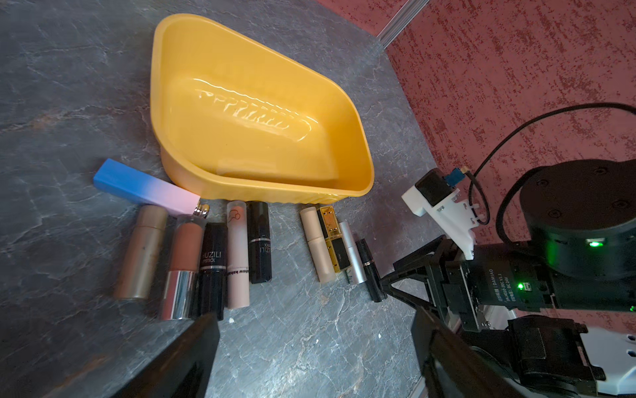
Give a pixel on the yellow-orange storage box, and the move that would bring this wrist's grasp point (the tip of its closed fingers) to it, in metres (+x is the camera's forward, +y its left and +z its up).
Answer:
(254, 138), offset (0.183, 0.077, 0.119)

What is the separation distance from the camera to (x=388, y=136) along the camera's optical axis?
1.696 feet

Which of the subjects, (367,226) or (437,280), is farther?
(367,226)

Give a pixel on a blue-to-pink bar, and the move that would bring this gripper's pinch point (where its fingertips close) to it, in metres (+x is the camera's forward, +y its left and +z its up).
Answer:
(147, 187), offset (0.084, 0.135, 0.058)

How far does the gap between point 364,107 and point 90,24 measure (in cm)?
43.1

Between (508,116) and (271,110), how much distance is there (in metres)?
0.610

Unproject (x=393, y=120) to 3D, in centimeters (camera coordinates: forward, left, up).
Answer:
(56.1, -19.5, 18.1)

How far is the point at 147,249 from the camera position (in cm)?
16.6

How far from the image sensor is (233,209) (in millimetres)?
222

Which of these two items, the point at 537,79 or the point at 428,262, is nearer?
the point at 428,262

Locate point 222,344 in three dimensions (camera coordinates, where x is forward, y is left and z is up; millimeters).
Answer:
(189, 79, -117)

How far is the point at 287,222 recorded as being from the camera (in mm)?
271

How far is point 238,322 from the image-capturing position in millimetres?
203

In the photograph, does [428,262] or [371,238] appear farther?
[371,238]

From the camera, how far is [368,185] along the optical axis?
0.274 m

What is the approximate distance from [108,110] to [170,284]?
156 mm

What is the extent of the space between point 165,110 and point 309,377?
286 millimetres

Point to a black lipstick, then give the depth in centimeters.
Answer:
[370, 272], 30.1 centimeters

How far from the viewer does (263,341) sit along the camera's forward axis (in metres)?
0.209

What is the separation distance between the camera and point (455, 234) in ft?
0.780
